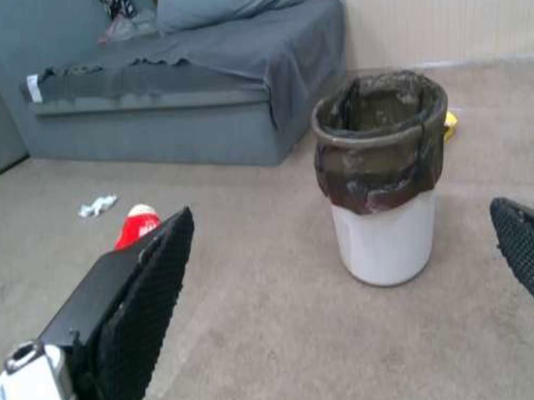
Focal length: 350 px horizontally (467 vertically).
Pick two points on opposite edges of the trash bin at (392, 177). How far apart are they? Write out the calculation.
Physical size ≈ 22.2 cm
Edge pixels: (316, 171), (436, 181)
Size in the image = sqrt((436 - 316)^2 + (181 - 171)^2) = 120 px
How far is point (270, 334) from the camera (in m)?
0.616
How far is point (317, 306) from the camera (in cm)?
65.6
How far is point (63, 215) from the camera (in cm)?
112.9
